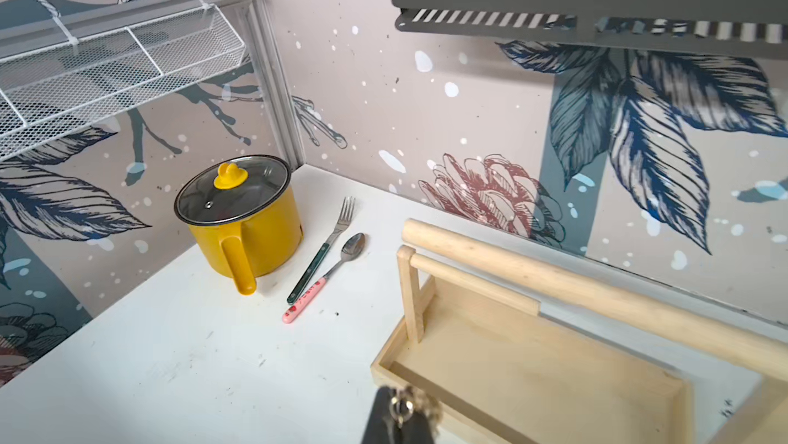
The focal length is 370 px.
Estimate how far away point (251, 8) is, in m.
0.692
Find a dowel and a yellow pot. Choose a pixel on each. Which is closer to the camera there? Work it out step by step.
Dowel: at (750, 350), depth ≈ 18.7 cm
Yellow pot: at (236, 205), depth ≈ 52.9 cm
Depths: 18.7 < 52.9
Answer: dowel
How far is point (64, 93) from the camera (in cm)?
48.0
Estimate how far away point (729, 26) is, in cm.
27.7
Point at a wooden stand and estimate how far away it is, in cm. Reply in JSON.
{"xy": [578, 412], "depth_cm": 39.7}
